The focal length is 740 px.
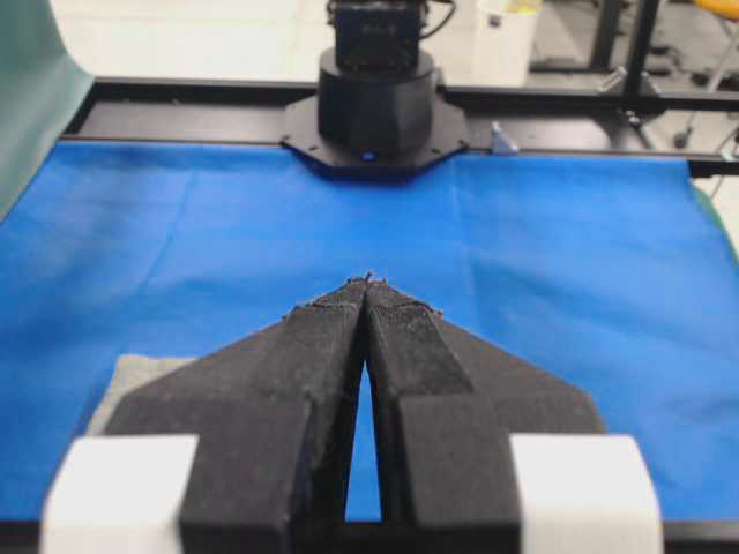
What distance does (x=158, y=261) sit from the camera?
0.632 meters

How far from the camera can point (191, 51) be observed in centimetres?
297.5

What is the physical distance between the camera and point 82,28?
3204 millimetres

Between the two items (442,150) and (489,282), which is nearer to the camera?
(489,282)

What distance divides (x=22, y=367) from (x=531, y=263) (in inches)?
22.56

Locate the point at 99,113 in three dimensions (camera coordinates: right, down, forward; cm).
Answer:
(-30.7, -19.0, 87.8)

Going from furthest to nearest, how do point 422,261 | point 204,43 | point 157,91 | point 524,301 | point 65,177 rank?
point 204,43, point 157,91, point 65,177, point 422,261, point 524,301

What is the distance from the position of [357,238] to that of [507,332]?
0.577 feet

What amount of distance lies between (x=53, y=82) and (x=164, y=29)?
2.638 m

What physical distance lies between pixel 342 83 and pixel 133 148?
23.7 centimetres

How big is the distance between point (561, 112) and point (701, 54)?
2.534 meters

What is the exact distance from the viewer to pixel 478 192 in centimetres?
74.0

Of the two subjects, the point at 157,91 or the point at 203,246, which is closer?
the point at 203,246

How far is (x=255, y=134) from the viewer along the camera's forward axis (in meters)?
0.834

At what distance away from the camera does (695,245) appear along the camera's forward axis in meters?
0.657

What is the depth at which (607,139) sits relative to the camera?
0.842 metres

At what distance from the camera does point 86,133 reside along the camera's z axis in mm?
829

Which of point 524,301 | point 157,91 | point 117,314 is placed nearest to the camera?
point 524,301

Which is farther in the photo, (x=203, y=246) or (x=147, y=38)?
(x=147, y=38)

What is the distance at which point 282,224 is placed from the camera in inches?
26.88

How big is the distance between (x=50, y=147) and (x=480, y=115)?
1.601 feet

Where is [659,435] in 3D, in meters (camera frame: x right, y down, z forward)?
(0.040, 0.021, 0.095)

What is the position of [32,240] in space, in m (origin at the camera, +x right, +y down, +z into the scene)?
(-0.288, -0.028, 0.653)
